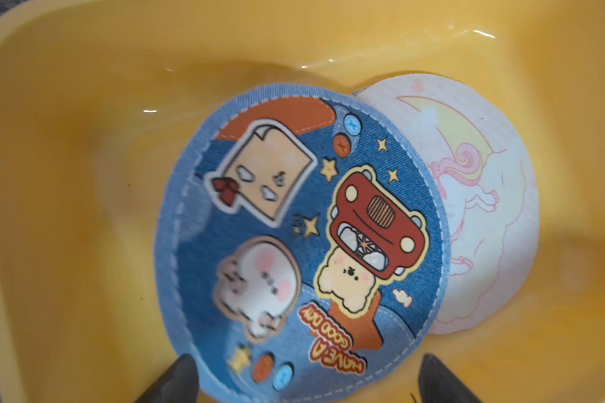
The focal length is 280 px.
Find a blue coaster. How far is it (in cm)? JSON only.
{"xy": [303, 251], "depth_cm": 15.2}
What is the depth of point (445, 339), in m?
0.193
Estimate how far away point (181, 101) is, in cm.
18.1
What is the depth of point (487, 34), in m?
0.224
